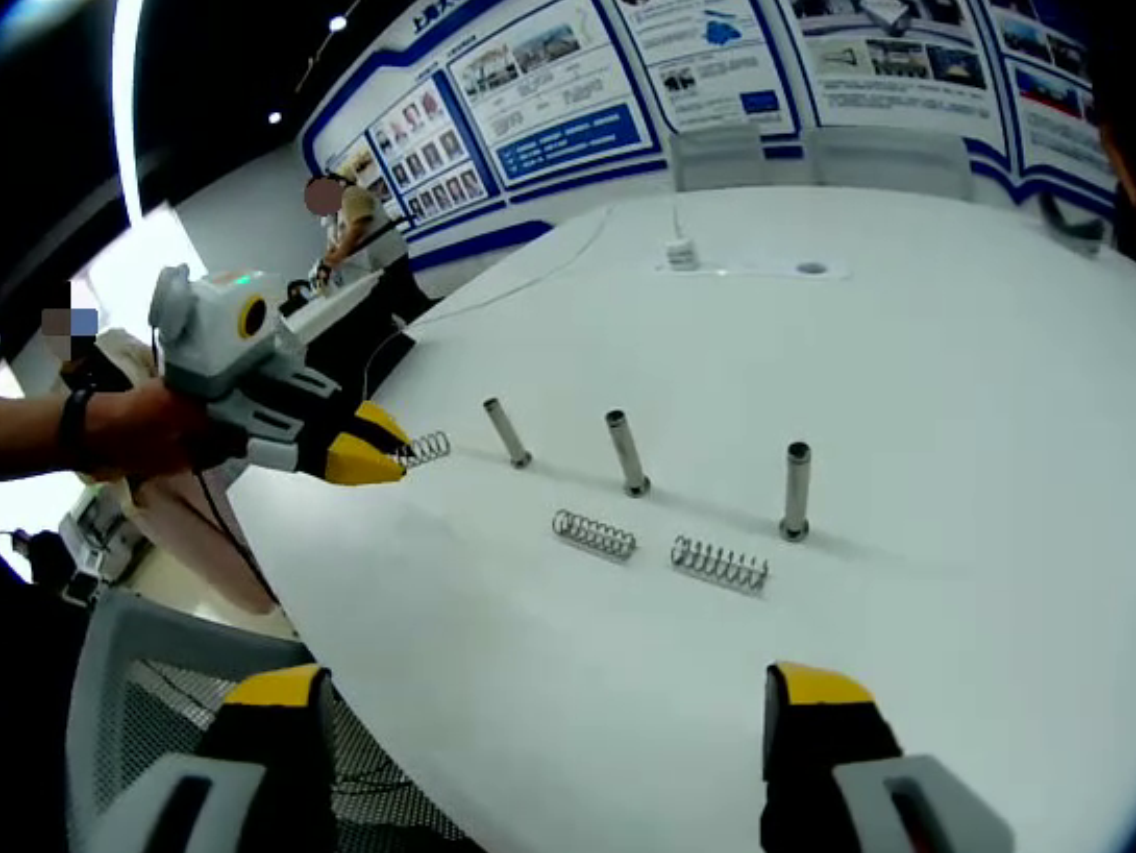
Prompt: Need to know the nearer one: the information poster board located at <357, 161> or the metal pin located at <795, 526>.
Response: the metal pin

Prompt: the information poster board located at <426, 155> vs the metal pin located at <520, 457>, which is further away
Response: the information poster board

